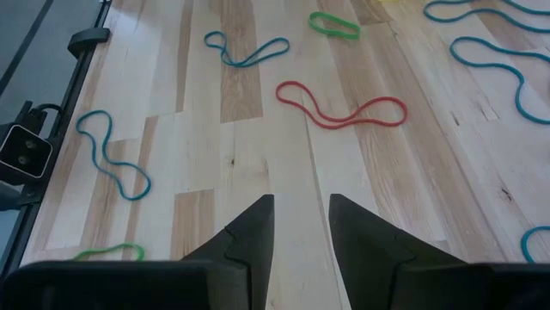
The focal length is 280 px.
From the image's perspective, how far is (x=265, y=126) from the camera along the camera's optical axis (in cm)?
28.9

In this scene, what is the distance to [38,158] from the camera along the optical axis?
282 millimetres

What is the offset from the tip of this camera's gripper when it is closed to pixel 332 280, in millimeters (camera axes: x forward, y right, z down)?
(101, 32, 74)

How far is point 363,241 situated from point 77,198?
0.30 m

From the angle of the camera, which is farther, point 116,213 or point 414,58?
point 414,58

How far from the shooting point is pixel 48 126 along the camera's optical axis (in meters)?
0.32

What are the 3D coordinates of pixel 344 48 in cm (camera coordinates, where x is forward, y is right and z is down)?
(32.9, 8.1, -12.8)

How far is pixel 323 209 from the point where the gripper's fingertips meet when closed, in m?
0.14

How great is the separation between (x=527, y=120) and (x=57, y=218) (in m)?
0.45

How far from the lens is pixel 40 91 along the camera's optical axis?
0.37 meters

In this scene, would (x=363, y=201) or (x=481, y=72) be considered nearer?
(x=363, y=201)

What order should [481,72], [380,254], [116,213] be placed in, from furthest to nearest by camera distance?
1. [481,72]
2. [116,213]
3. [380,254]

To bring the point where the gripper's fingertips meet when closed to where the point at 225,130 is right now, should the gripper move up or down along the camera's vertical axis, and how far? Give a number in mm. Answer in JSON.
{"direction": "up", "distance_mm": 47}

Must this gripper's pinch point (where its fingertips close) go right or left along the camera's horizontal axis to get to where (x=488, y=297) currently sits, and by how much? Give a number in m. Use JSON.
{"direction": "right", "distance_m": 0.018}

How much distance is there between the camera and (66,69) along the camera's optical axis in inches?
15.19

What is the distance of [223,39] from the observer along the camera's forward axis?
36.8cm

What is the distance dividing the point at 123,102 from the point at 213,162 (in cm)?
15.3

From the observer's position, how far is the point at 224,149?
28.1 centimetres

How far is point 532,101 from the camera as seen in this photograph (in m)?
0.26

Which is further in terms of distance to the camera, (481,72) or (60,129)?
(60,129)

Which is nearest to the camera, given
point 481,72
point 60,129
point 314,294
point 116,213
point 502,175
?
point 314,294

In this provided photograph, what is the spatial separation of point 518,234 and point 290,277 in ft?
0.57

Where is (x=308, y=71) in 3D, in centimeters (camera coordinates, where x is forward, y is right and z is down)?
(31.8, 3.8, -9.7)

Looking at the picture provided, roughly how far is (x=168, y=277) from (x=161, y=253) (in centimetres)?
22.9

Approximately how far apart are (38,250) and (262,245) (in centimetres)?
28.9

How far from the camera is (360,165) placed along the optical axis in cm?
25.3

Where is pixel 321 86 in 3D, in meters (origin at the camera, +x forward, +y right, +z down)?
(0.304, 0.050, -0.077)
